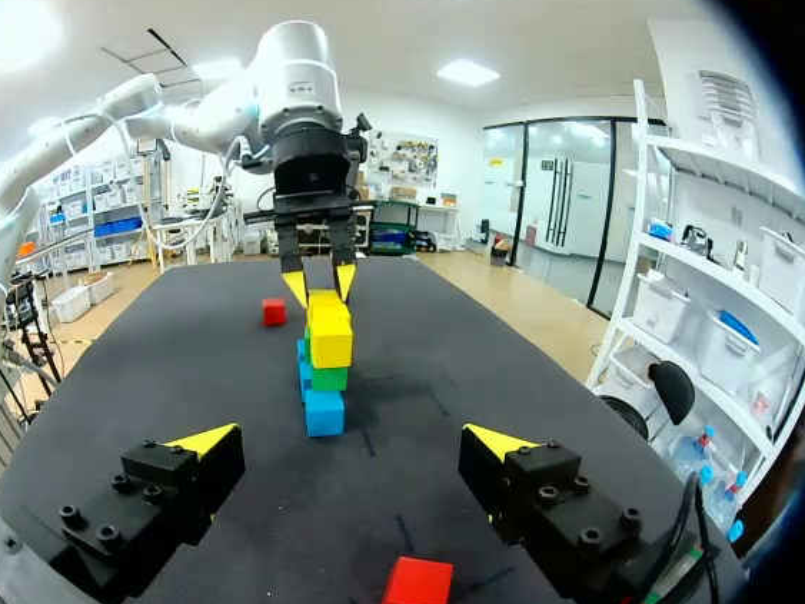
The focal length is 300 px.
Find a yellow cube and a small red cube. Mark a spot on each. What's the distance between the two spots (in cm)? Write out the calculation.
Yellow cube: at (329, 327), depth ≈ 23.6 cm
Small red cube: at (272, 305), depth ≈ 42.1 cm
Gap across the image ≈ 10.7 cm
Depth gap = 42.1 - 23.6 = 18.5 cm
Distance = √(gap across the image² + depth gap²) = √(10.7² + 18.5²) = 21.4 cm
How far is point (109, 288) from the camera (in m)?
2.38
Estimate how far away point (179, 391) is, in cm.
27.4
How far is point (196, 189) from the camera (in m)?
1.86
